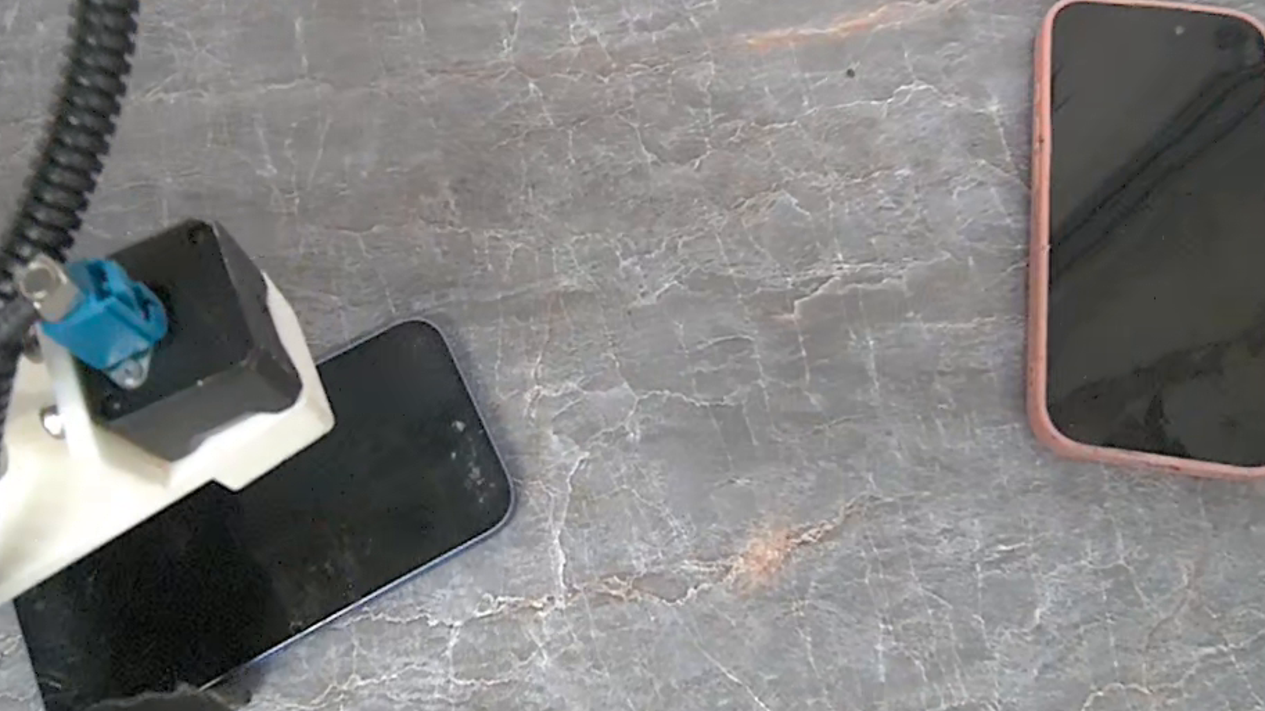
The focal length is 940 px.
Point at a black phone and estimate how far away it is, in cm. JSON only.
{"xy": [244, 566], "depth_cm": 28.1}
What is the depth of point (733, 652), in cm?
27.6
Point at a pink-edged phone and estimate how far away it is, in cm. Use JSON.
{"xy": [1159, 329], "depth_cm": 28.9}
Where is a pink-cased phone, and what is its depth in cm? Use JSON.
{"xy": [1039, 232], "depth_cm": 29.8}
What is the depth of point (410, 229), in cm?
31.8
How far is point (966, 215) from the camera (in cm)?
31.2
